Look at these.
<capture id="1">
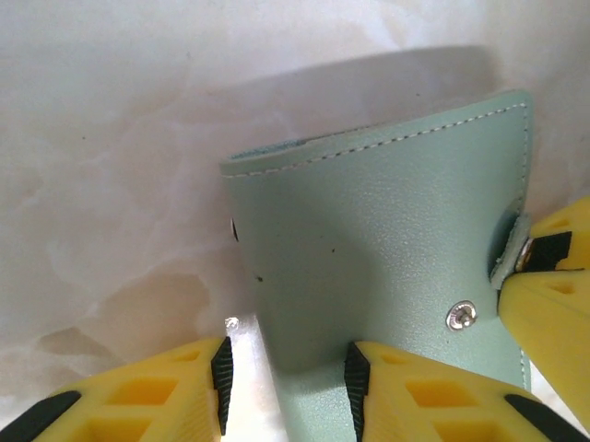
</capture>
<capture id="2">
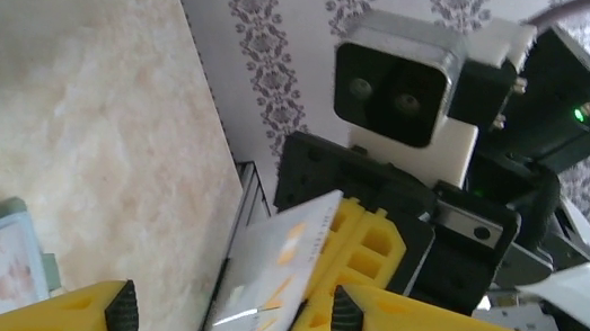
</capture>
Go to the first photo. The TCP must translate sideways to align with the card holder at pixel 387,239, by 22 millimetres to the right.
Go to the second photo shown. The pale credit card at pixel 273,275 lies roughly 31 millimetres from the fingertips.
